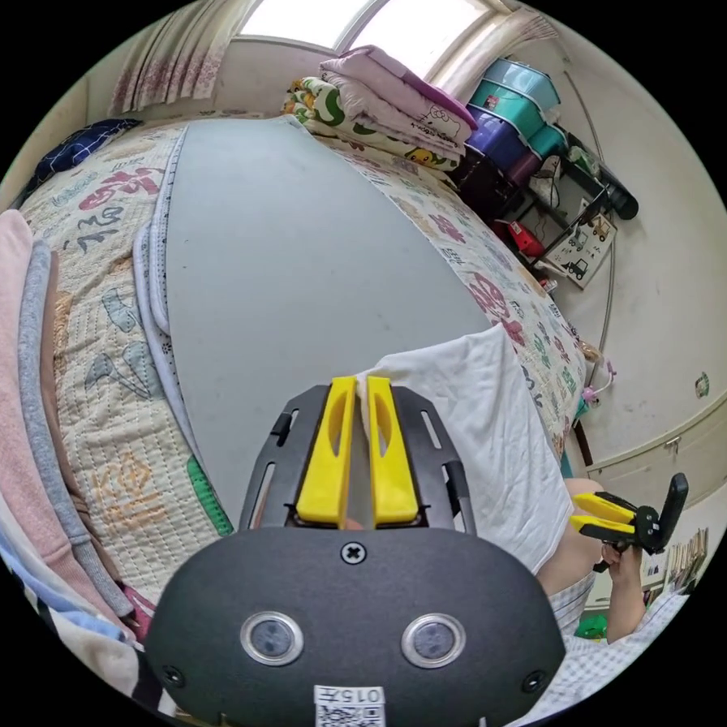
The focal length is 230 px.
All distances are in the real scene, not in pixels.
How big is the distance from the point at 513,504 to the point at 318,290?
394mm

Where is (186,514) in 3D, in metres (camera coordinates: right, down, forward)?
(-0.150, 0.126, 0.129)

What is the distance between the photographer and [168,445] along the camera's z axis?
5.88 inches

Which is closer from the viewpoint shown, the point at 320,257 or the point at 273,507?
the point at 273,507

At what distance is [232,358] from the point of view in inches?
7.52

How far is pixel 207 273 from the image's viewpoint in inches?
8.52

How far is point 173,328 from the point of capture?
174 mm

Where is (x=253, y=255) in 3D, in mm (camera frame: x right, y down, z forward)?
(-142, -142, 257)

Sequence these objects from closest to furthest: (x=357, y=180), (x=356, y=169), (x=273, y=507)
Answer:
1. (x=273, y=507)
2. (x=357, y=180)
3. (x=356, y=169)

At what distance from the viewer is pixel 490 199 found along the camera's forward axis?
159.2cm

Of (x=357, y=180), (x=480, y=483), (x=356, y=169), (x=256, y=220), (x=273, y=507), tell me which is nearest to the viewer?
(x=273, y=507)

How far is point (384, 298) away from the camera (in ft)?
1.04

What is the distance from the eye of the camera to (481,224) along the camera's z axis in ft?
3.66

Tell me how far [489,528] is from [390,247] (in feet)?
1.59

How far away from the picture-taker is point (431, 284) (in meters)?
0.40

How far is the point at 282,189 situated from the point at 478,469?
1.914 feet

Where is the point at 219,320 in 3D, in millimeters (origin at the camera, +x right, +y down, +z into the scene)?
(-145, -44, 201)

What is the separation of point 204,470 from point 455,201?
158.5 cm

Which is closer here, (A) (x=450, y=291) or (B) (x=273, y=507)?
(B) (x=273, y=507)

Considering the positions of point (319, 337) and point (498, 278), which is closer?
point (319, 337)

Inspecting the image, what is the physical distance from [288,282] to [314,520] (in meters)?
0.26

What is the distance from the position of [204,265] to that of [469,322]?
43.1 cm

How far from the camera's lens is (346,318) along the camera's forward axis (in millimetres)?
271
